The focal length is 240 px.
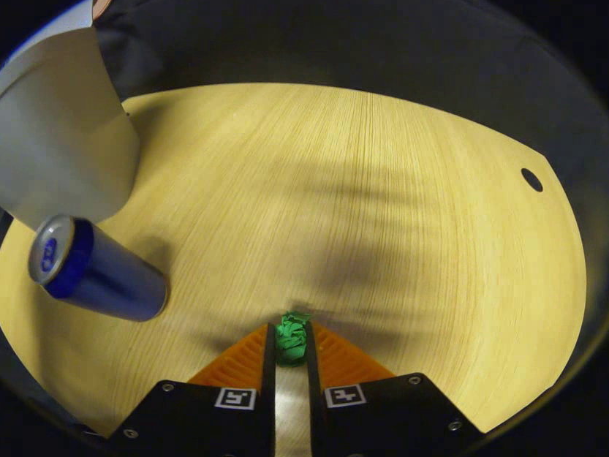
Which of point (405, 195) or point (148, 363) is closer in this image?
point (148, 363)

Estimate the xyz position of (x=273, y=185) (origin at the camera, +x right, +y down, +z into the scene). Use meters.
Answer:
(-0.032, -0.051, 0.238)

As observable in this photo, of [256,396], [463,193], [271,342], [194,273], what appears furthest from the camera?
[463,193]

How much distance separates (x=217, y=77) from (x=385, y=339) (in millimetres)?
587

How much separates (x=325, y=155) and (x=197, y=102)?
0.990ft

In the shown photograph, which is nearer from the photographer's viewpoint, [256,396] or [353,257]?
[256,396]

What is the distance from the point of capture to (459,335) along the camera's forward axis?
156mm

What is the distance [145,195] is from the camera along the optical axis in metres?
0.231

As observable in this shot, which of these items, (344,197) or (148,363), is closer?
(148,363)

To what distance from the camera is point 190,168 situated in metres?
0.252

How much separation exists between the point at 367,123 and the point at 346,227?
0.214 m

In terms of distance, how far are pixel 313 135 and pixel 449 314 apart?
282 millimetres

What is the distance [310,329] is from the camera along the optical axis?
13.4 centimetres

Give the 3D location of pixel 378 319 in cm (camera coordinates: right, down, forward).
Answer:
(6.0, 8.1, 16.7)

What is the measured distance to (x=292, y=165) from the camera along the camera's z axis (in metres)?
0.255

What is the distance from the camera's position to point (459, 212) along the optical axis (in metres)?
0.232

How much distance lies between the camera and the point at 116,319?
0.156 metres

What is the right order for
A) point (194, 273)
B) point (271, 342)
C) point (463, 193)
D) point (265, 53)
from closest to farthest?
point (271, 342) < point (194, 273) < point (463, 193) < point (265, 53)

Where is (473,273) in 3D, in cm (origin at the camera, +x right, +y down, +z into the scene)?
(17.2, 5.1, 18.8)

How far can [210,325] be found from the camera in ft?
0.534

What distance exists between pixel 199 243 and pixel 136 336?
0.400 ft

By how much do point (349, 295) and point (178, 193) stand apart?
0.213 m

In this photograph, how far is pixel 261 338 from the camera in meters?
0.123
